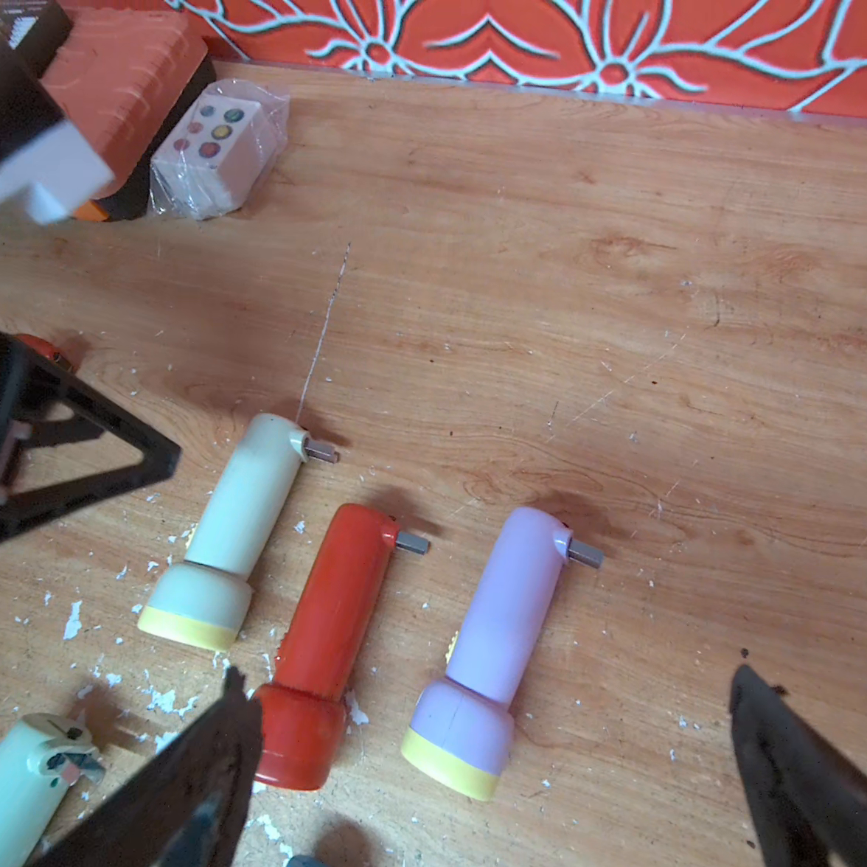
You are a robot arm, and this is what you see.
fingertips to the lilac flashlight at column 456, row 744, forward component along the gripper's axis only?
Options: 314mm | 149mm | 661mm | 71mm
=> 71mm
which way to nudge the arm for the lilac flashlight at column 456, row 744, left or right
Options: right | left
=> left
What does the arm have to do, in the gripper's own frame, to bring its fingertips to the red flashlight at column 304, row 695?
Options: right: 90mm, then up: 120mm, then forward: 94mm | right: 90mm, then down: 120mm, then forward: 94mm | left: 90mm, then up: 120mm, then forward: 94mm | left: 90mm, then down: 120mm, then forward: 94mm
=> left: 90mm, then down: 120mm, then forward: 94mm
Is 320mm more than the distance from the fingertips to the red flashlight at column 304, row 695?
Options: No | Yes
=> Yes
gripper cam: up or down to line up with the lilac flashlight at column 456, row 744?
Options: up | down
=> down
